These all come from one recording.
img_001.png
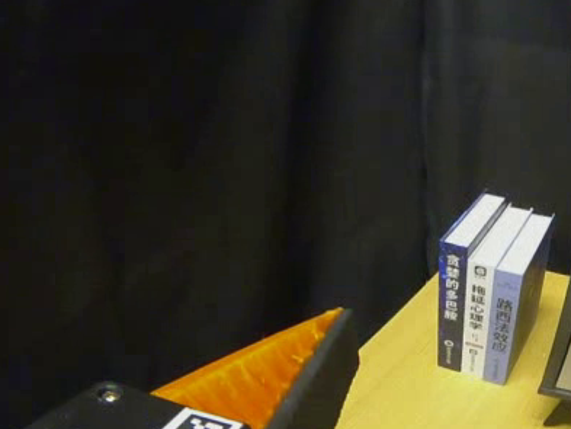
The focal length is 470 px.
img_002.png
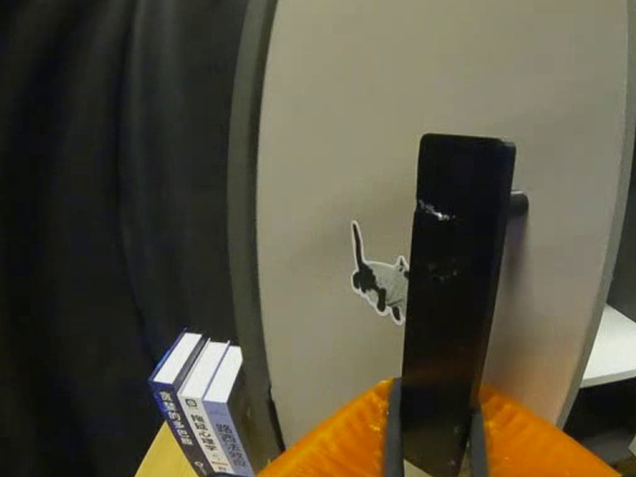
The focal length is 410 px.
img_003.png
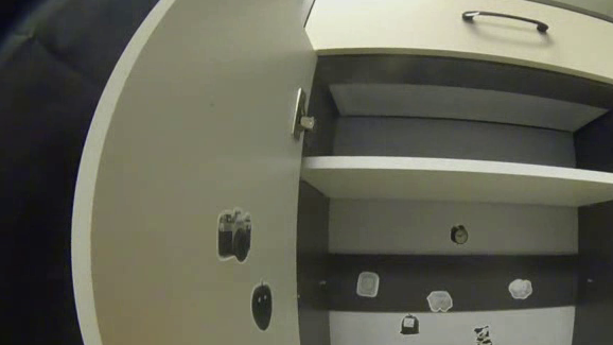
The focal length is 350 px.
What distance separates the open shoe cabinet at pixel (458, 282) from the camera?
approximately 55.2 centimetres

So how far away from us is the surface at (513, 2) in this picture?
approximately 37.4 centimetres

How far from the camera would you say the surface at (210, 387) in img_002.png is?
approximately 38.6 centimetres

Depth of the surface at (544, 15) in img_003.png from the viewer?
approximately 35.9 centimetres

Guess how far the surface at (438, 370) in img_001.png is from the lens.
approximately 69.1 centimetres

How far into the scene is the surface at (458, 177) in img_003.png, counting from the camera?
approximately 38.8 centimetres

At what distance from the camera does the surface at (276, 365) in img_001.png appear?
approximately 12.4 centimetres

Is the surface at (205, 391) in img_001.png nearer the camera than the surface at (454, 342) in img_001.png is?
yes

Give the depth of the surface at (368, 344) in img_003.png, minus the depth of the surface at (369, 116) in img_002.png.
40.8 centimetres

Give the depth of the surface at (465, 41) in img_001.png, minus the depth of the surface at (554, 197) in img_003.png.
30.4 centimetres

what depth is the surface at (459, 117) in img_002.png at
approximately 11.3 centimetres

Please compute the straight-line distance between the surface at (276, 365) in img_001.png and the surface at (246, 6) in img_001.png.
approximately 50.8 centimetres

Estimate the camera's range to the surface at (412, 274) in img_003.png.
approximately 57.8 centimetres

